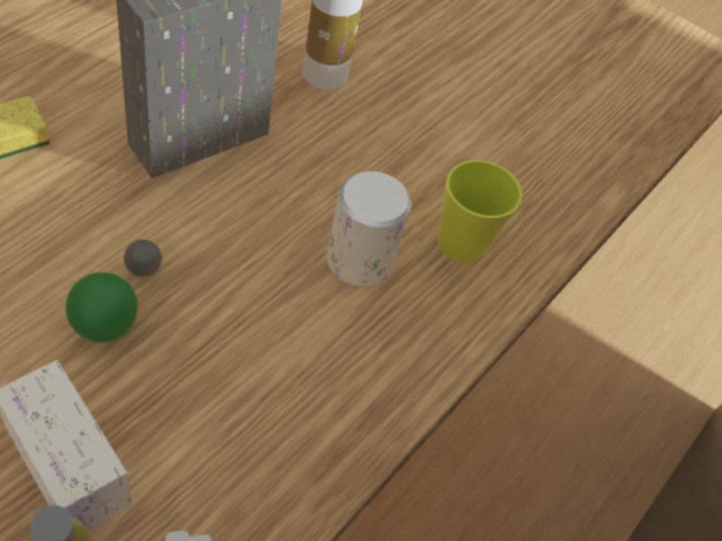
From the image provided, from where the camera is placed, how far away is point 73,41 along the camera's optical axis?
1.12 metres

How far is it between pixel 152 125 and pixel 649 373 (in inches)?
48.76

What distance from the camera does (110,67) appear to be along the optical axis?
1101mm

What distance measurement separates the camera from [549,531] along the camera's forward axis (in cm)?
157.4

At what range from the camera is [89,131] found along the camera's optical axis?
1.03 m

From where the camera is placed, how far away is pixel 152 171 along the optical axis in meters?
0.99

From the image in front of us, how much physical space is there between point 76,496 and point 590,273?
4.751ft

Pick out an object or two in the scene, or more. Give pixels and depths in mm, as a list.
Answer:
- box (63, 446): 724 mm
- sponge (2, 130): 974 mm
- ball (142, 258): 893 mm
- can (367, 228): 875 mm

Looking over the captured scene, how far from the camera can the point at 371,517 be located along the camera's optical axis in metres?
1.54

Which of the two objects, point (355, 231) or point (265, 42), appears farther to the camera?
point (265, 42)

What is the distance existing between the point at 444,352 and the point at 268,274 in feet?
0.67

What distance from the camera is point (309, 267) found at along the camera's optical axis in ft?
3.16

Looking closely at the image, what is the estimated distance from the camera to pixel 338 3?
1.03 metres

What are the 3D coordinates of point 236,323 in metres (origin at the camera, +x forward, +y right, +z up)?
(0.906, -0.128, -0.055)

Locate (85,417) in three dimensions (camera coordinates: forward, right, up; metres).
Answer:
(0.742, -0.234, -0.125)

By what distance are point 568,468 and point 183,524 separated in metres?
1.04
